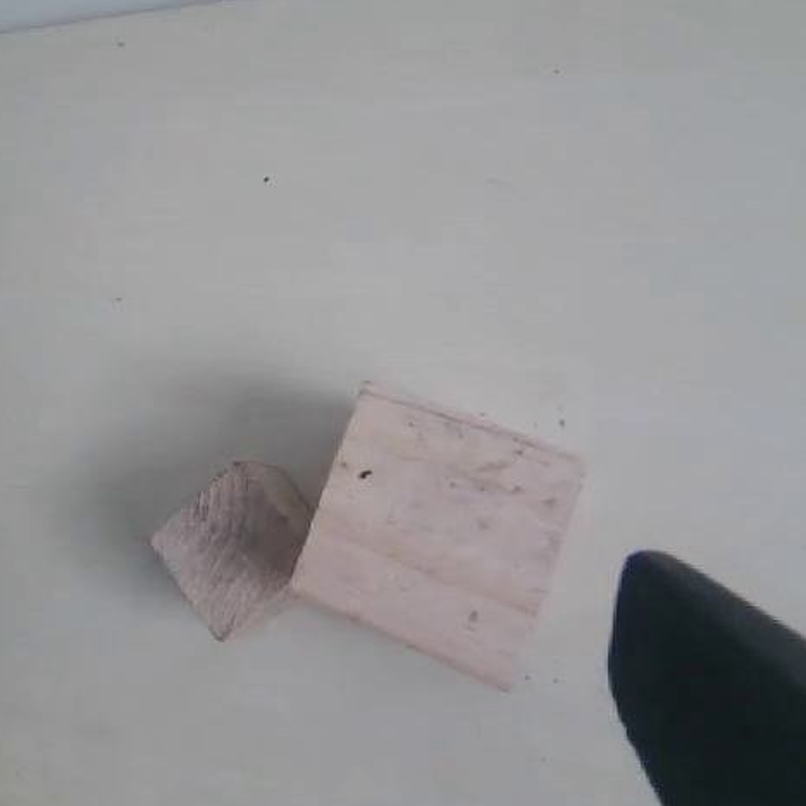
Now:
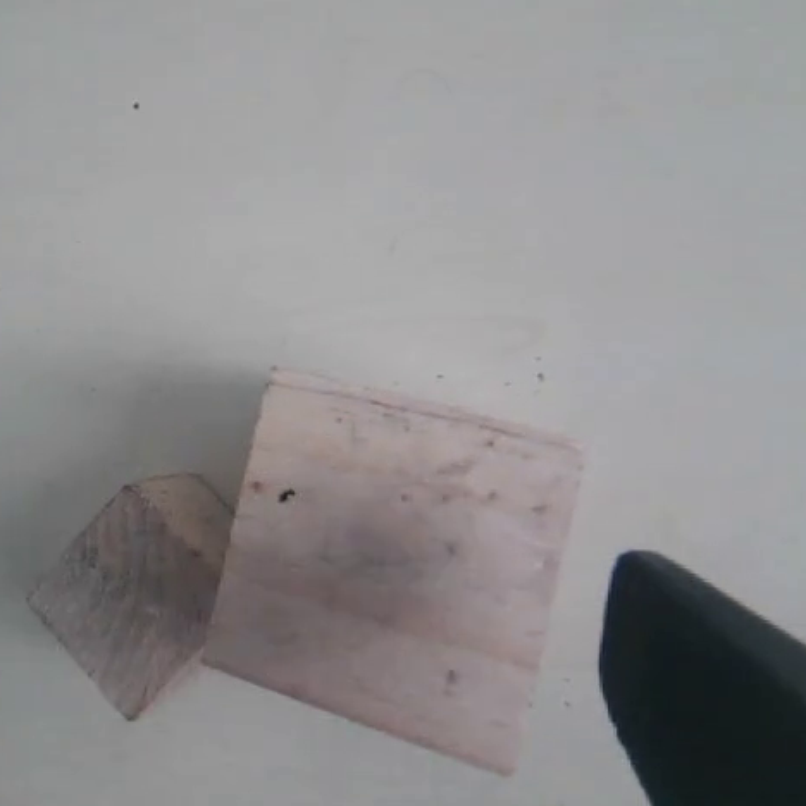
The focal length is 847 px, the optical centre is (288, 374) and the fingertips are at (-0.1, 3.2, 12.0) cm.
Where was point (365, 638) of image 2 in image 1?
[413, 583]
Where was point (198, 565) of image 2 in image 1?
[284, 528]
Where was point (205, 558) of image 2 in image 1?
[290, 524]
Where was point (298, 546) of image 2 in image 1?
[370, 512]
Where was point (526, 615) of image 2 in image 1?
[533, 577]
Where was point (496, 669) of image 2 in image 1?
[507, 613]
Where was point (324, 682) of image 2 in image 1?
[379, 612]
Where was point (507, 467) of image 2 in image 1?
[530, 470]
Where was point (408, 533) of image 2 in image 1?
[452, 510]
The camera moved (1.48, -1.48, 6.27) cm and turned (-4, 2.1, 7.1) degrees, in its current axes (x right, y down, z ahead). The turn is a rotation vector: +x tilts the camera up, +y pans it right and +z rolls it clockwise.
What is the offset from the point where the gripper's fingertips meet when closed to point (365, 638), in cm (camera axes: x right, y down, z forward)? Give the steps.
Same point in image 1: (413, 583)
Lens distortion: small
Without the rotation = (413, 583) rotated by (4, -2.1, -7.1) degrees = (401, 506)
Parallax in y = 506 - 638 = -132 px
Pixels from centre = 506 - 374 = 132 px
Depth = (focal length * move down - pixels from centre * move ahead) / parallax = (847 * (-1.48) - 132 * 6.27) / (-132) = (-1253.56 - 827.64) / (-132) = -2081.2 / (-132) = 15.8 cm
Right of the camera = (x - centre x) * depth / focal length = (365 - 288) * 15.8 / 847 = 1.4 cm
Down from the camera = (y - centre y) * depth / focal length = (638 - 374) * 15.8 / 847 = 4.9 cm
From the fingertips = (right, down, depth) - fingertips = (1.4, 4.9, 15.8) - (-0.1, 3.2, 12.0) = (1.5, 1.7, 3.8) cm
Between the fingers? no
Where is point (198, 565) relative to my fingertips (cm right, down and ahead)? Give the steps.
Same point in image 1: (284, 528)
Lens distortion: small
Without the rotation = (284, 528) rotated by (4, -2.1, -7.1) degrees = (268, 469)
Parallax in y = 469 - 565 = -96 px
Pixels from centre = 469 - 374 = 95 px
Depth = (focal length * move down - pixels from centre * move ahead) / parallax = (847 * (-1.48) - 95 * 6.27) / (-96) = (-1253.56 - 595.65) / (-96) = -1849.21 / (-96) = 19.3 cm
Right of the camera = (x - centre x) * depth / focal length = (198 - 288) * 19.3 / 847 = -2.1 cm
Down from the camera = (y - centre y) * depth / focal length = (565 - 374) * 19.3 / 847 = 4.4 cm
From the fingertips = (right, down, depth) - fingertips = (-2.1, 4.4, 19.3) - (-0.1, 3.2, 12.0) = (-2.0, 1.2, 7.3) cm
Between the fingers? no
